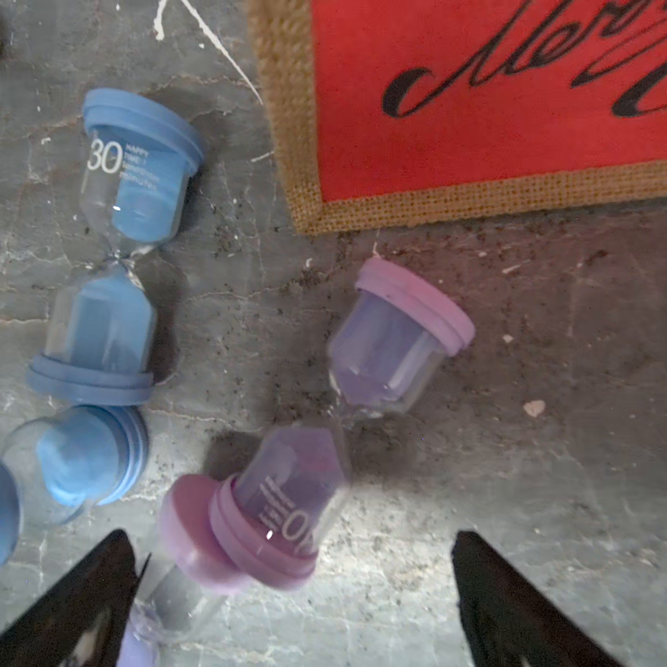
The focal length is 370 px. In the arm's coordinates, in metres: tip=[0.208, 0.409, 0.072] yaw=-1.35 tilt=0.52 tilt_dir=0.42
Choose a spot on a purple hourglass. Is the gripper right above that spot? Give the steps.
Purple hourglass: at (338, 427)
Where the gripper would land: (313, 500)
Error right in the picture ≈ 0.007 m
Error up in the picture ≈ 0.017 m
Picture right, in the arm's axes = (cos(yaw), sin(yaw)) = (cos(-1.35), sin(-1.35)) = (0.219, -0.976)
Picture up, in the arm's axes = (-sin(yaw), cos(yaw)) = (0.976, 0.219)
Move = error right × picture right + error up × picture up = 0.007 × (0.219, -0.976) + 0.017 × (0.976, 0.219) = (0.018, -0.003) m
New position = tip + move = (0.208, 0.409) + (0.018, -0.003) = (0.226, 0.406) m
Distance to move = √(0.018² + (-0.003)²) = 0.018 m
Lined up (within 0.02 m)? 0.018 < 0.02, so yes
